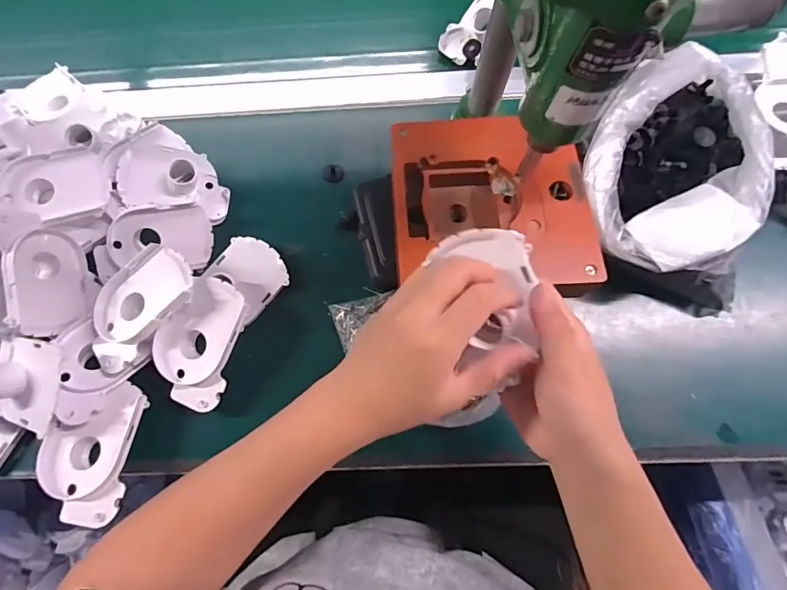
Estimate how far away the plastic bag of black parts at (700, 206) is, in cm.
40.1
